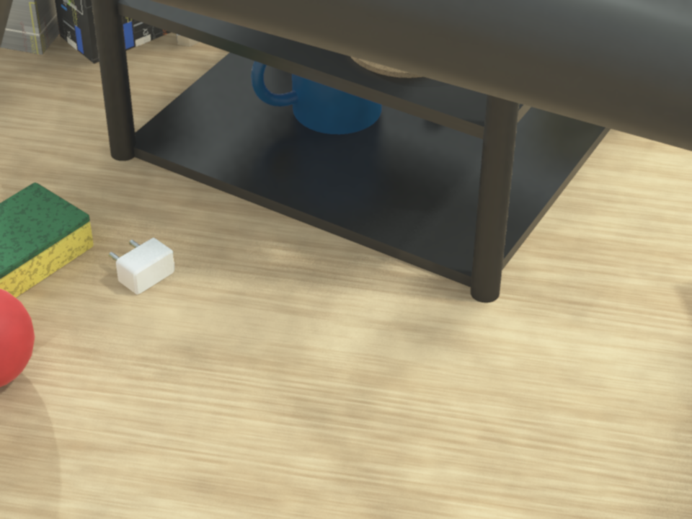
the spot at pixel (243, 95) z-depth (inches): 48
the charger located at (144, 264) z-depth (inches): 41
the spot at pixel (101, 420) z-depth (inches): 37
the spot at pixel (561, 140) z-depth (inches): 46
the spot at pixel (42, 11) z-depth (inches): 49
